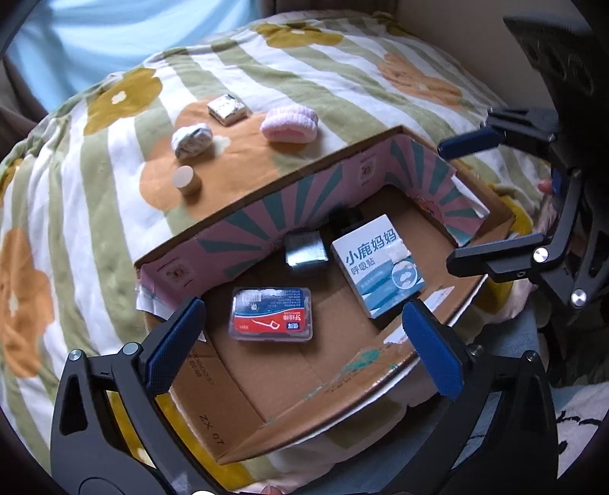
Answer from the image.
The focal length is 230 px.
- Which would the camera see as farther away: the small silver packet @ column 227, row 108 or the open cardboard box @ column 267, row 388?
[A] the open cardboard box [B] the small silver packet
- B
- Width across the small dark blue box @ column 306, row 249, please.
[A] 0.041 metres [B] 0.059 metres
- A
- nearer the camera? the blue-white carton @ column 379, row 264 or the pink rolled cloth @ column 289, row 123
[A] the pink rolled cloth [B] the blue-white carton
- B
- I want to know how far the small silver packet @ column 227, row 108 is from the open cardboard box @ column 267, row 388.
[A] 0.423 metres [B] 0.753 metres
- A
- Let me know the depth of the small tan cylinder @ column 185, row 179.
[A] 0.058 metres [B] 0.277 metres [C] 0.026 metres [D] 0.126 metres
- B
